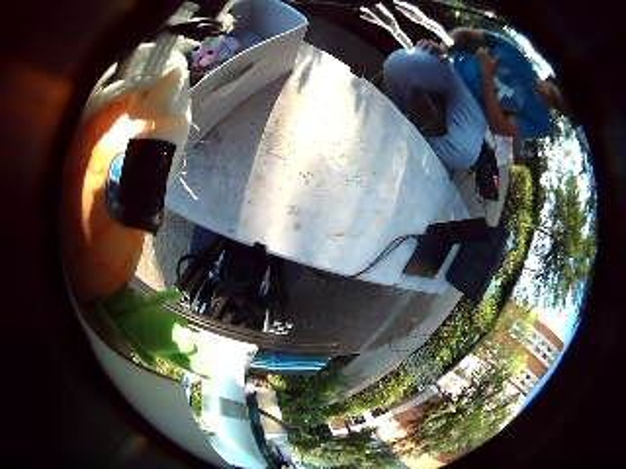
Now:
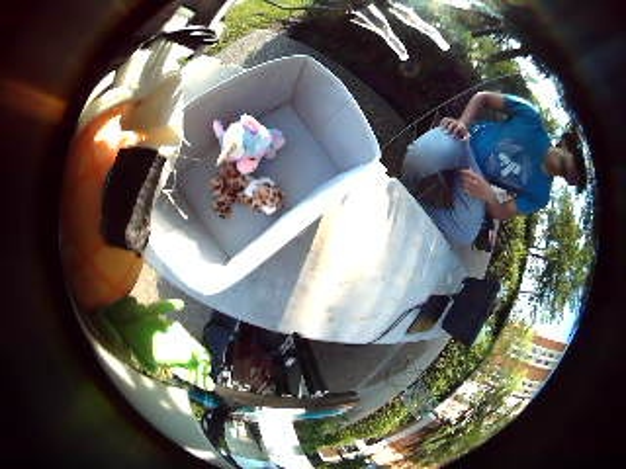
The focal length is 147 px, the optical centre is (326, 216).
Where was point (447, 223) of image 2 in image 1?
[441, 146]
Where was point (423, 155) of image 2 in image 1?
[400, 68]
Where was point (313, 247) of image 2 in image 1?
[267, 128]
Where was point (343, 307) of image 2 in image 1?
[311, 211]
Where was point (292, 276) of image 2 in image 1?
[246, 161]
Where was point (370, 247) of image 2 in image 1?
[337, 136]
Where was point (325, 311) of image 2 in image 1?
[289, 213]
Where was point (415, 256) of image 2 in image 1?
[402, 165]
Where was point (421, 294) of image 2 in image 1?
[416, 219]
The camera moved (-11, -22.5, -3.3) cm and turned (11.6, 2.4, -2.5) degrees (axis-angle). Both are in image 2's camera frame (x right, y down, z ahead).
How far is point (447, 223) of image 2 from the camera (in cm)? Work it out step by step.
Same point in image 1: (441, 146)
Lens distortion: too large to triangulate
Depth ~ 64.2 cm
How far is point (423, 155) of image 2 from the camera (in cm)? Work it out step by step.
Same point in image 1: (400, 68)
Lens distortion: too large to triangulate
Depth ~ 48.4 cm
